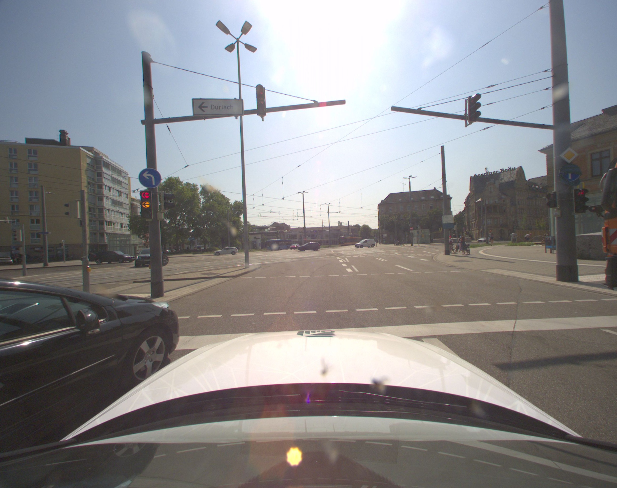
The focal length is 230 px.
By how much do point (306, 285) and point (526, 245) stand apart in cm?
3265

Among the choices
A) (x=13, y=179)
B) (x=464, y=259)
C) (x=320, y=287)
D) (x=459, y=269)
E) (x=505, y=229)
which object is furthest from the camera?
(x=505, y=229)

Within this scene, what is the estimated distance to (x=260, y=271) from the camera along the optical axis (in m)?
13.6

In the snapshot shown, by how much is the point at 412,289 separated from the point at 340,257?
14808 millimetres

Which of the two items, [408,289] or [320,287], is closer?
[408,289]

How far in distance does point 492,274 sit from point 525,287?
324cm

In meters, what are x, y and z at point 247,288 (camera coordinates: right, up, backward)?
(-2.29, -1.59, -8.04)

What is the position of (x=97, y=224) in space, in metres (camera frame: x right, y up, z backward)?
(-48.34, 4.04, -51.95)

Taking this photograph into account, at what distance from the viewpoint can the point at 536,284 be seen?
7979mm

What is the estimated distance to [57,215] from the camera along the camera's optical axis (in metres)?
46.2

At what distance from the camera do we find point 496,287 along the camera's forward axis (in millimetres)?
7609

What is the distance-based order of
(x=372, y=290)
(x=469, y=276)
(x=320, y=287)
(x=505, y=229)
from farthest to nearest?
(x=505, y=229) → (x=469, y=276) → (x=320, y=287) → (x=372, y=290)

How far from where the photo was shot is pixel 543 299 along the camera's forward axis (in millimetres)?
5896

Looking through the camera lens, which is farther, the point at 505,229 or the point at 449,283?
the point at 505,229

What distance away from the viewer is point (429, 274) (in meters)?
10.8

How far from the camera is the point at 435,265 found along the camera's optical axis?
14.8m

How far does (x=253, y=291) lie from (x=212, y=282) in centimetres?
286

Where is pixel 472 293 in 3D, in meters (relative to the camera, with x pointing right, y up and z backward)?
(4.65, -1.46, -6.74)

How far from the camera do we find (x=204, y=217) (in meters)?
71.8

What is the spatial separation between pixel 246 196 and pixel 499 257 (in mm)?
18119

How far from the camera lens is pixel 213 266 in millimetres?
17386

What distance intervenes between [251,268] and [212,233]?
186 ft

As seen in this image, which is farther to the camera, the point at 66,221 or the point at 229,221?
the point at 229,221
